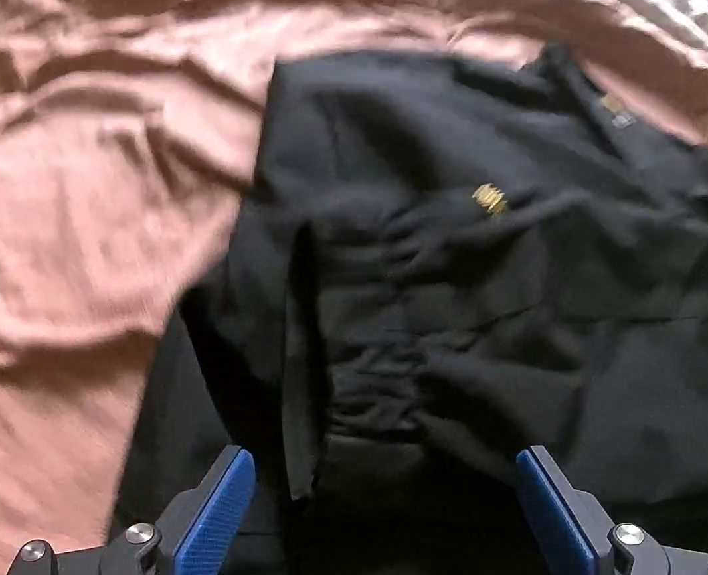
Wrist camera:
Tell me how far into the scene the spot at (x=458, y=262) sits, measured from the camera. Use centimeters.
Roughly 15.8 centimeters.
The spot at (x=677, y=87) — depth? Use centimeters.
About 39.6 centimeters.
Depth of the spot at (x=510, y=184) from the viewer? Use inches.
7.6 inches.
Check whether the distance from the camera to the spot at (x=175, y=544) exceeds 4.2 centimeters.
yes
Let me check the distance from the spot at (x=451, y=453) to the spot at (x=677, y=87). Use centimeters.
Looks like 61.3 centimeters.
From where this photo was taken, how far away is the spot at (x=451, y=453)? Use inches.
Roughly 4.9 inches.
